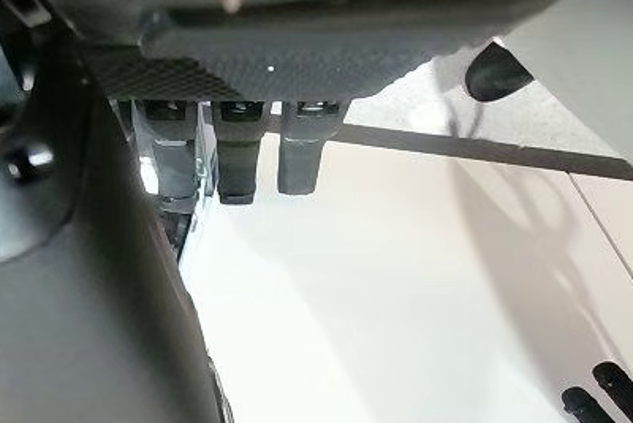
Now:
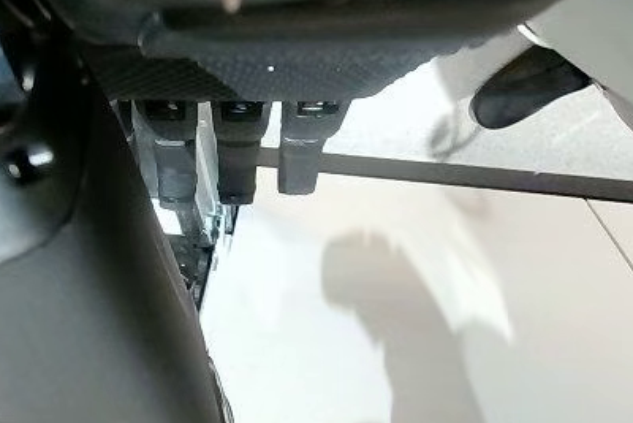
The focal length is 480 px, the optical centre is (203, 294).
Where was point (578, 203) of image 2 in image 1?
[561, 176]
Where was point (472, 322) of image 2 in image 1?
[450, 287]
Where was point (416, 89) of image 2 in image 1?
hidden
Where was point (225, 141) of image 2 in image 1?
on the gripper
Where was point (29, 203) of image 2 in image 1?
on the gripper
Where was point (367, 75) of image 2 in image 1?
on the gripper
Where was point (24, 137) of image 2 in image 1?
on the gripper
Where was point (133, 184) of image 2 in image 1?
on the gripper
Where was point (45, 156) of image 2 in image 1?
on the gripper
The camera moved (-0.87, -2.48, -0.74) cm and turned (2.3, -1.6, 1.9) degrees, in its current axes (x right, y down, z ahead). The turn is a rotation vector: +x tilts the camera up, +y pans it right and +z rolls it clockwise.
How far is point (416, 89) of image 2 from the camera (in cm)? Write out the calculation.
Match in image 1: hidden, so can't triangulate
Estimated depth ≈ 72.5 cm
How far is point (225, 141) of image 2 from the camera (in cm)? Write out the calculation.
Match in image 1: it moves with the camera, so can't triangulate
Estimated depth ≈ 15.9 cm
